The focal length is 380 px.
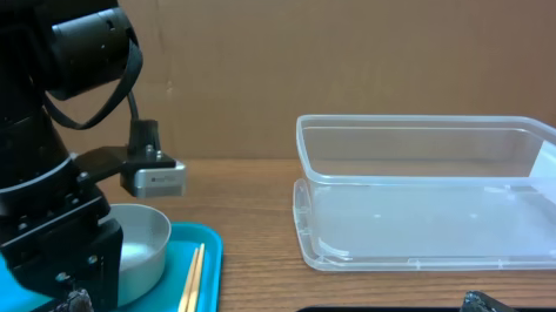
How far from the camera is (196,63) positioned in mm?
576

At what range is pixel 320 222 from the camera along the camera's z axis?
1.222 ft

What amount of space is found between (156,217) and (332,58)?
346mm

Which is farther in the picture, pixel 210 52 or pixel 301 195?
pixel 210 52

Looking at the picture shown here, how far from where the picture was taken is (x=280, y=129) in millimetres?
621

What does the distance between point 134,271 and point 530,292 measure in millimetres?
362

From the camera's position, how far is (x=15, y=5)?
208 mm

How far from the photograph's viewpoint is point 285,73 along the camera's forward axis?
0.58m

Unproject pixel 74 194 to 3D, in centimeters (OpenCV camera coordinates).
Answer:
(-13.7, 2.6, 25.3)

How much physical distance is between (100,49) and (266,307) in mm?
247

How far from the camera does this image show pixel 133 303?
33.4 cm

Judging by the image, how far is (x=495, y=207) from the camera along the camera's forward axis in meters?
0.36

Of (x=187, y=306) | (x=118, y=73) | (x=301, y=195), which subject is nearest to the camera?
(x=118, y=73)

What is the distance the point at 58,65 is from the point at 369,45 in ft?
1.45

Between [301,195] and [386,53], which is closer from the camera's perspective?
[301,195]

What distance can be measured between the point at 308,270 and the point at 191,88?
34.6 cm

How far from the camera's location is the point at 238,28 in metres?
0.56

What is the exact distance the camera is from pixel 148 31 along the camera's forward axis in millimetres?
555

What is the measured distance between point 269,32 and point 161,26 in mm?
156

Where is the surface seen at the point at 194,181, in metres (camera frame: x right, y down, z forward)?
(-0.124, 0.038, 0.564)

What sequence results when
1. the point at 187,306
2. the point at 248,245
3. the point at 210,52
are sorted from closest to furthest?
1. the point at 187,306
2. the point at 248,245
3. the point at 210,52

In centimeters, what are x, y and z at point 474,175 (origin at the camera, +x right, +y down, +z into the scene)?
(27.4, 2.7, 53.3)

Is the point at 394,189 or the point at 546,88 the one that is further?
the point at 546,88
